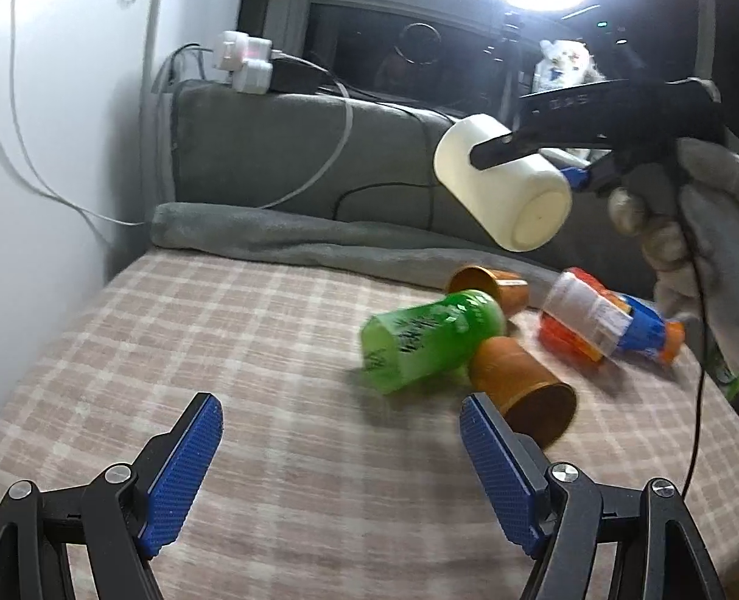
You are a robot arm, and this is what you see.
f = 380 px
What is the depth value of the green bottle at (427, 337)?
around 270 millimeters
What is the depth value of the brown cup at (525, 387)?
around 225 millimeters
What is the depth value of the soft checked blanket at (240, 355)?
around 288 millimeters
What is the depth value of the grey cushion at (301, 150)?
around 414 millimeters
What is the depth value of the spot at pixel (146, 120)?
around 387 millimeters
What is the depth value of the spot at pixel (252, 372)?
around 275 millimeters
